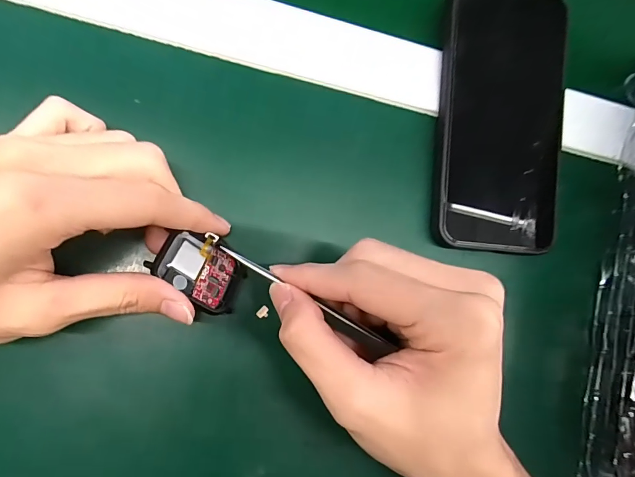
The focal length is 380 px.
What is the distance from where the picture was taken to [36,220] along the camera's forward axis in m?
0.12

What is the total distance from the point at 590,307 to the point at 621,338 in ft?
0.09

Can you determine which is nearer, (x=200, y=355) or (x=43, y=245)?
(x=43, y=245)

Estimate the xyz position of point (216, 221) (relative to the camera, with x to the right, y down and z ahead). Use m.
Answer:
(-0.053, -0.008, 0.189)

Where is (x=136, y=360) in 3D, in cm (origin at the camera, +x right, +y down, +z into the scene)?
(-9.8, 6.6, 18.8)

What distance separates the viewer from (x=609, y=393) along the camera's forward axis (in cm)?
24.1

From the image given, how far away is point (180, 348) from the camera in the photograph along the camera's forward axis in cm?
19.7

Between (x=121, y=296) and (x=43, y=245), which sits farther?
(x=121, y=296)

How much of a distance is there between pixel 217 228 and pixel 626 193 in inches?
10.37

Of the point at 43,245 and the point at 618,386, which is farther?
the point at 618,386

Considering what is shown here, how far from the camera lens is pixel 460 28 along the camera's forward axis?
246 millimetres

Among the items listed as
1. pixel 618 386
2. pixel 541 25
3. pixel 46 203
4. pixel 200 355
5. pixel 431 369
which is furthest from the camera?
pixel 541 25

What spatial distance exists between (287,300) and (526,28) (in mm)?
231

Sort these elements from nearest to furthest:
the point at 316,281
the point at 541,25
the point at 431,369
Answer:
the point at 431,369 < the point at 316,281 < the point at 541,25

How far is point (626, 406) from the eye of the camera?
0.756ft

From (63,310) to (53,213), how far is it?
0.149ft

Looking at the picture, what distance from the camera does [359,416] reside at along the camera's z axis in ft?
0.50

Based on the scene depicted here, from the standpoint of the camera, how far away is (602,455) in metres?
0.24

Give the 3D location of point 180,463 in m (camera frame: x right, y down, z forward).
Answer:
(-0.080, 0.131, 0.200)

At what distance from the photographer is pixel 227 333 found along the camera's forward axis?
0.680 ft

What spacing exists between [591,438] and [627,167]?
17.5 centimetres

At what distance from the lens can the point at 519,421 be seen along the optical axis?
11.19 inches

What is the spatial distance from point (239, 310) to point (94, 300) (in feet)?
0.26
